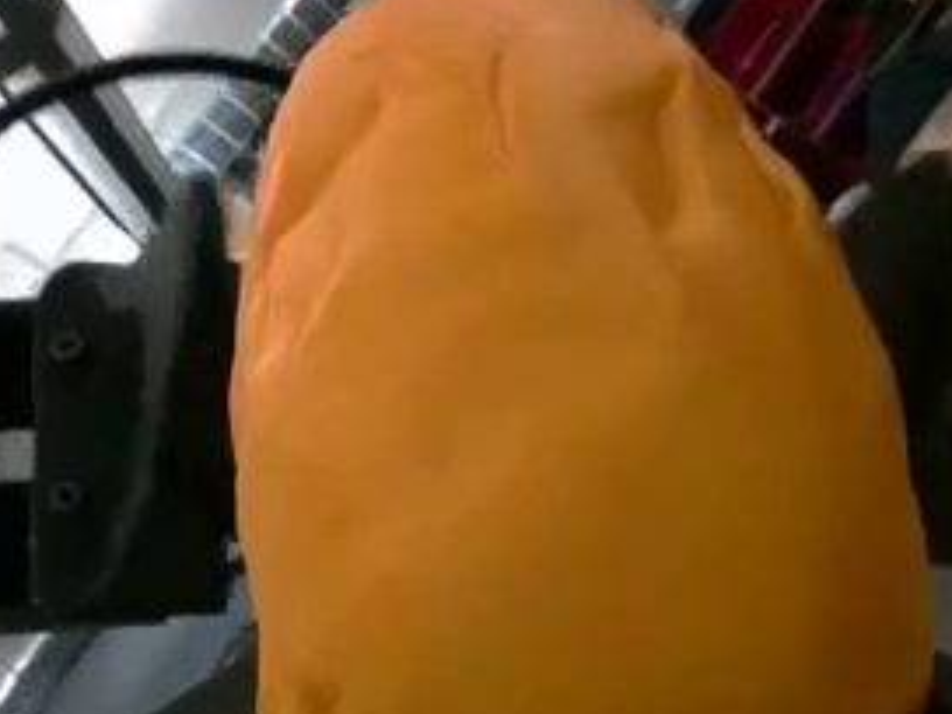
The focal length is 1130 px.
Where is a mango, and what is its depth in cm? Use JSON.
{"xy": [572, 474], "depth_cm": 7.3}
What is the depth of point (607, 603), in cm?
7.3
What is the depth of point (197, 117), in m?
4.16
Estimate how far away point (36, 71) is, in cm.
208.7
